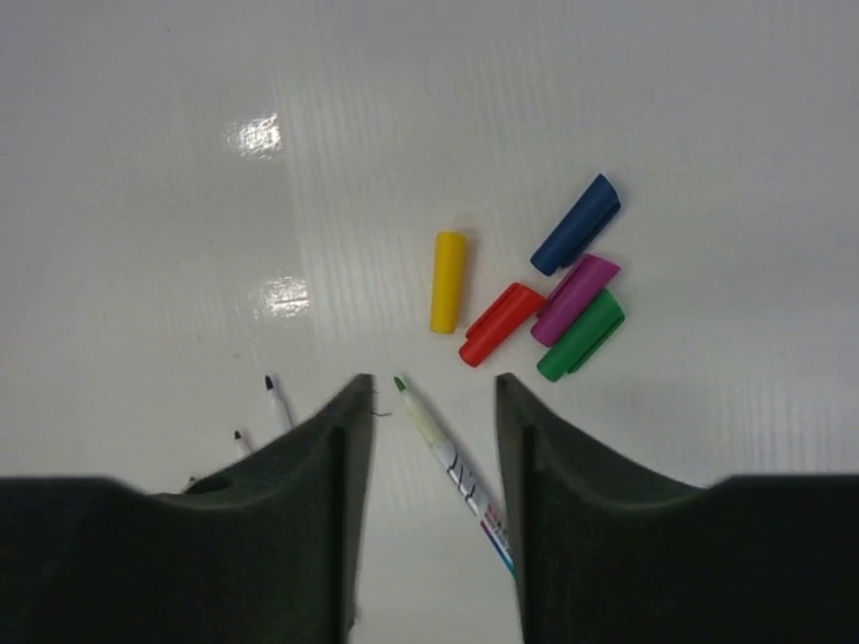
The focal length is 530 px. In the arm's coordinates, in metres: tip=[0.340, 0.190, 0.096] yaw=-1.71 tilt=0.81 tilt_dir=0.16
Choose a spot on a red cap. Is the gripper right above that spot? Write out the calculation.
Red cap: pixel (520, 301)
Where the gripper would land: (487, 344)
Gap right in the image ~ 0.014 m
Gap up in the image ~ 0.018 m
Image right, in the arm's axes = (cos(yaw), sin(yaw)) = (cos(-1.71), sin(-1.71)) = (-0.139, -0.990)
Image up, in the arm's axes = (-sin(yaw), cos(yaw)) = (0.990, -0.139)
Move = gap right * image right + gap up * image up = 0.014 * (-0.139, -0.990) + 0.018 * (0.990, -0.139) = (0.016, -0.016) m
Target = tip + move = (0.340, 0.190) + (0.016, -0.016) = (0.356, 0.174) m
Length of the move = sqrt(0.016**2 + (-0.016)**2) = 0.023 m
Lined up (within 0.02 m)? 0.023 >= 0.02, so no
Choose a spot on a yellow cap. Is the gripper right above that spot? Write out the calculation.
Yellow cap: pixel (448, 278)
Where the gripper would land: (487, 344)
Gap right in the image ~ -0.015 m
Gap up in the image ~ 0.027 m
Image right, in the arm's axes = (cos(yaw), sin(yaw)) = (cos(-1.71), sin(-1.71)) = (-0.139, -0.990)
Image up, in the arm's axes = (-sin(yaw), cos(yaw)) = (0.990, -0.139)
Move = gap right * image right + gap up * image up = -0.015 * (-0.139, -0.990) + 0.027 * (0.990, -0.139) = (0.029, 0.011) m
Target = tip + move = (0.340, 0.190) + (0.029, 0.011) = (0.369, 0.201) m
Length of the move = sqrt(0.029**2 + 0.011**2) = 0.031 m
Lined up (within 0.02 m)? 0.031 >= 0.02, so no
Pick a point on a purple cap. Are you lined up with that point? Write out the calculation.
Purple cap: pixel (595, 271)
Where the gripper would land: (487, 344)
Gap right in the image ~ 0.042 m
Gap up in the image ~ 0.030 m
Image right, in the arm's axes = (cos(yaw), sin(yaw)) = (cos(-1.71), sin(-1.71)) = (-0.139, -0.990)
Image up, in the arm's axes = (-sin(yaw), cos(yaw)) = (0.990, -0.139)
Move = gap right * image right + gap up * image up = 0.042 * (-0.139, -0.990) + 0.030 * (0.990, -0.139) = (0.024, -0.046) m
Target = tip + move = (0.340, 0.190) + (0.024, -0.046) = (0.364, 0.144) m
Length of the move = sqrt(0.024**2 + (-0.046)**2) = 0.052 m
Lined up (within 0.02 m)? 0.052 >= 0.02, so no
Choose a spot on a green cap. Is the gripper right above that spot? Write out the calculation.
Green cap: pixel (604, 315)
Where the gripper would land: (487, 344)
Gap right in the image ~ 0.047 m
Gap up in the image ~ 0.014 m
Image right, in the arm's axes = (cos(yaw), sin(yaw)) = (cos(-1.71), sin(-1.71)) = (-0.139, -0.990)
Image up, in the arm's axes = (-sin(yaw), cos(yaw)) = (0.990, -0.139)
Move = gap right * image right + gap up * image up = 0.047 * (-0.139, -0.990) + 0.014 * (0.990, -0.139) = (0.007, -0.048) m
Target = tip + move = (0.340, 0.190) + (0.007, -0.048) = (0.347, 0.142) m
Length of the move = sqrt(0.007**2 + (-0.048)**2) = 0.049 m
Lined up (within 0.02 m)? 0.049 >= 0.02, so no
